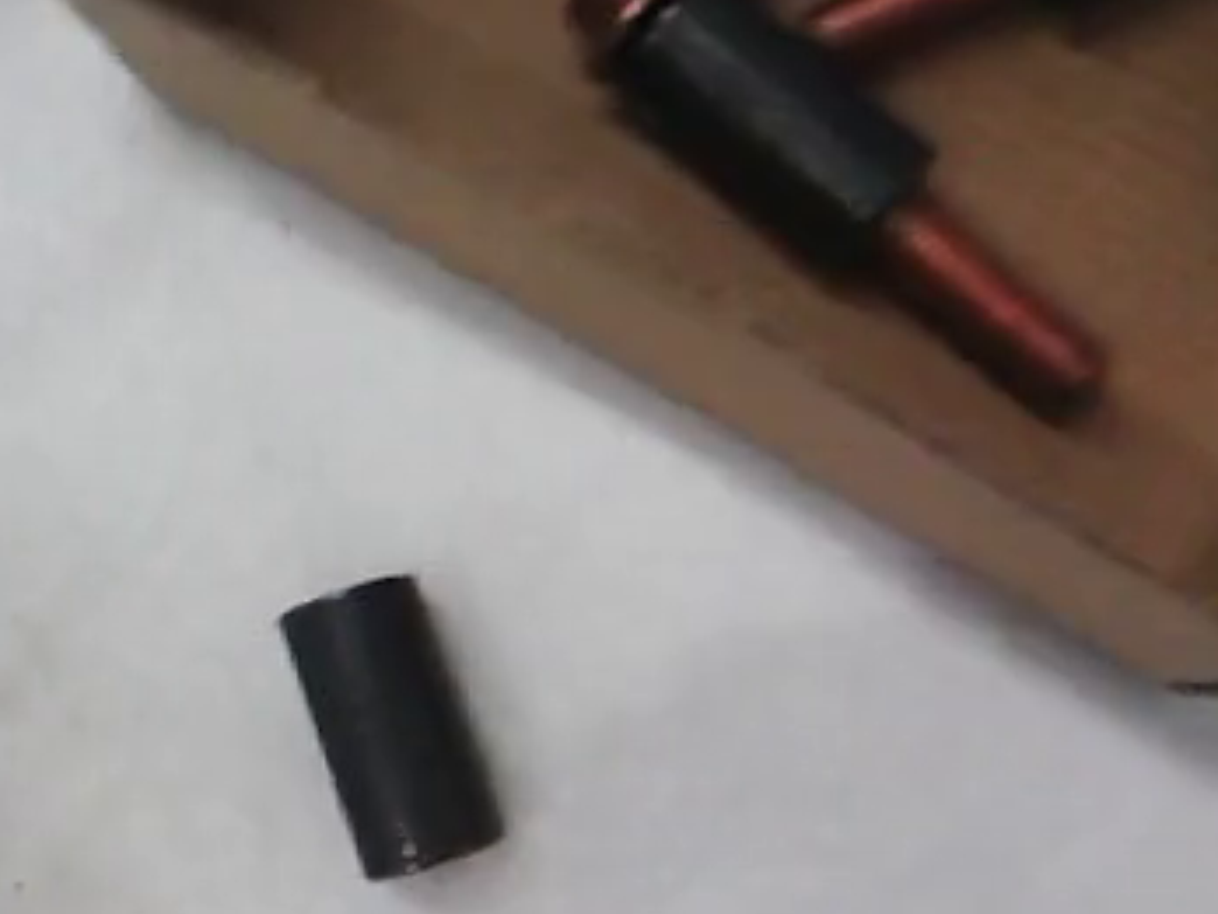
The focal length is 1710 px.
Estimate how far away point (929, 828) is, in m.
0.196
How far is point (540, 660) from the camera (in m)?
0.201
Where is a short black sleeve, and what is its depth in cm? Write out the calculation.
Position in the image: (390, 726)
Edge pixels: (348, 591), (440, 863)
Size in pixels = √((440 − 348)² + (863 − 591)²) = 287 px
True size ≈ 3.3 cm
Distance from the camera = focal length × true size / size in pixels = 1710 × 3.3 / 287 = 19.7 cm
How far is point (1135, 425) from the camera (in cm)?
20.0
